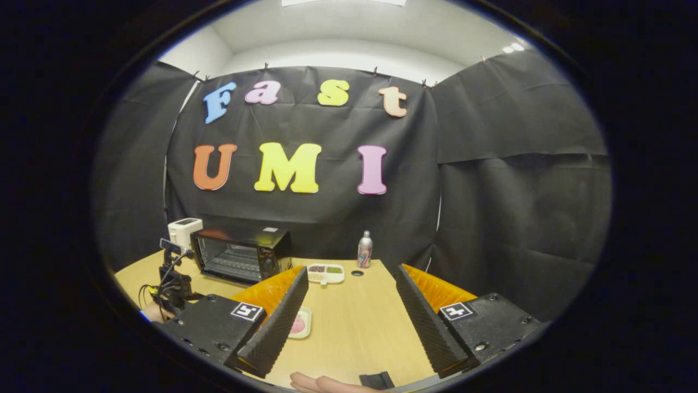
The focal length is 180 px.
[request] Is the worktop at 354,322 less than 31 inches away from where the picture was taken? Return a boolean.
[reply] true
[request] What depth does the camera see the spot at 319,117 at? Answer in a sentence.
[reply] The depth is 35.1 inches.
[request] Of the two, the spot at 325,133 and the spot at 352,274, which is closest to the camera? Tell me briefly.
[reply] The spot at 352,274, it seems.
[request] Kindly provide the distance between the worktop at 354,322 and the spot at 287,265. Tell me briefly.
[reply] Roughly 13.6 inches.
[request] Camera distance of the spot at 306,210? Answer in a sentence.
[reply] It's 35.6 inches away.
